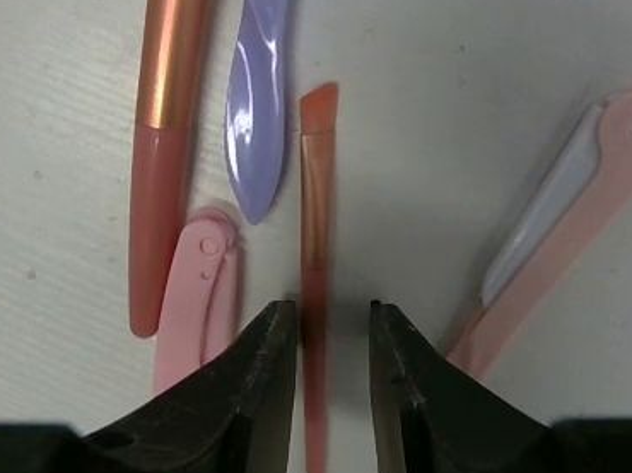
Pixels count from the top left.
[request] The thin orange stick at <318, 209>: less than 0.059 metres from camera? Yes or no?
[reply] No
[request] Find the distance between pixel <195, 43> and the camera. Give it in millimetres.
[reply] 125 millimetres
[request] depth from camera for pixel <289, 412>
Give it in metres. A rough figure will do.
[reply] 0.15 metres
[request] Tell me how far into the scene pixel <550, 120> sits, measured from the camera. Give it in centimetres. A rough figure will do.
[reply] 13 centimetres
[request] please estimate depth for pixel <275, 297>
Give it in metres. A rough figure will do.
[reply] 0.15 metres
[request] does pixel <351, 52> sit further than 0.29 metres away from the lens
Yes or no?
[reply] No
